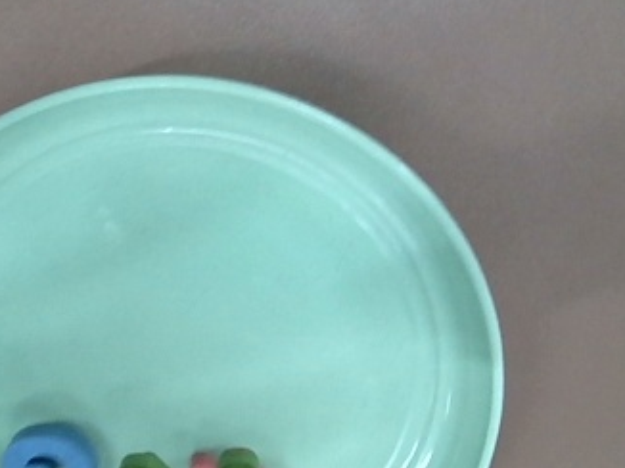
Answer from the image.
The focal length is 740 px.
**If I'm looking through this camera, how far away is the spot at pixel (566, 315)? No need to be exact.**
~10 inches

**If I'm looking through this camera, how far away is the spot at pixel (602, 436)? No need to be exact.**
~10 inches

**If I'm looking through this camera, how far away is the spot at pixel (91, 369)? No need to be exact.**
~9 inches

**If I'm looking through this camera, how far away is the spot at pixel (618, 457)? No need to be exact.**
~11 inches

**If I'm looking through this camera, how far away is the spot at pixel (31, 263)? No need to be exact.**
~9 inches

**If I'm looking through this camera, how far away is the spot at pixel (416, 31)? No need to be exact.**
~9 inches

